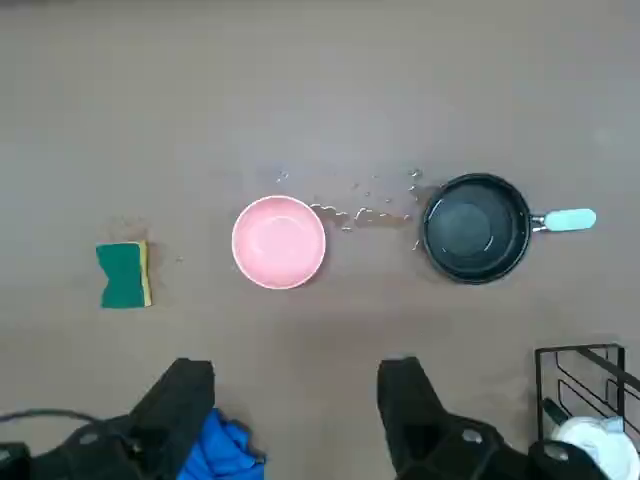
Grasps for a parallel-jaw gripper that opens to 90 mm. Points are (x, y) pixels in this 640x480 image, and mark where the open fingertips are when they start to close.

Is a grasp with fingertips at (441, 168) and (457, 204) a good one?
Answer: Yes

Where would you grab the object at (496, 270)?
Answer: [[450, 163], [470, 200]]

